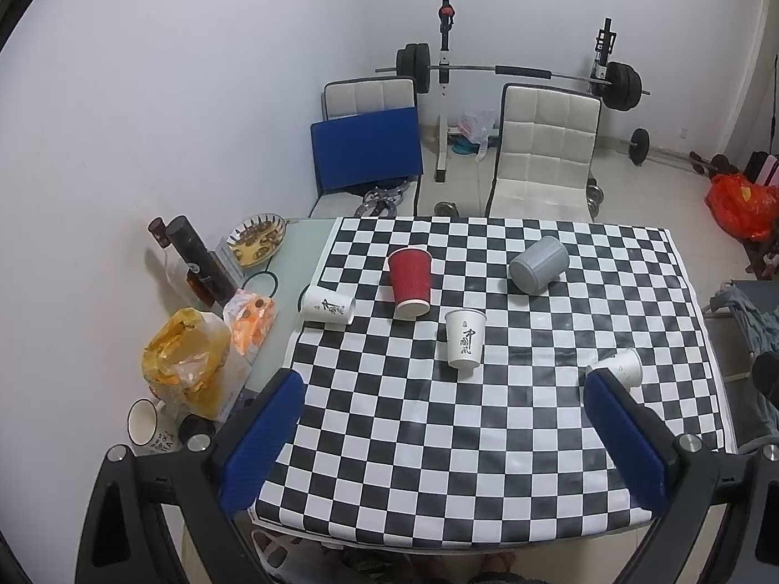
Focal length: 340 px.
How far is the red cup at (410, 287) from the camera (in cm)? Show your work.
Real size ≈ 14.2 cm
Endpoints: (410, 246), (410, 319)
Size in the image = 319 − 246 = 73 px
Distance = focal length × real size / size in the image = 340 × 14.2 / 73 = 66.1 cm
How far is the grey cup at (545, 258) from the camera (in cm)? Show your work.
Real size ≈ 12.6 cm
Endpoints: (516, 285), (562, 244)
Size in the image = √((562 − 516)² + (285 − 244)²) = 62 px
Distance = focal length × real size / size in the image = 340 × 12.6 / 62 = 69.1 cm
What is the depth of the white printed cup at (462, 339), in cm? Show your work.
Real size ≈ 10.6 cm
Endpoints: (460, 370), (466, 309)
Size in the image = √((466 − 460)² + (370 − 309)²) = 61 px
Distance = focal length × real size / size in the image = 340 × 10.6 / 61 = 59.1 cm
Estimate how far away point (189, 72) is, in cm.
52.5
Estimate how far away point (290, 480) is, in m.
0.46
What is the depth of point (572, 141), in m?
1.27
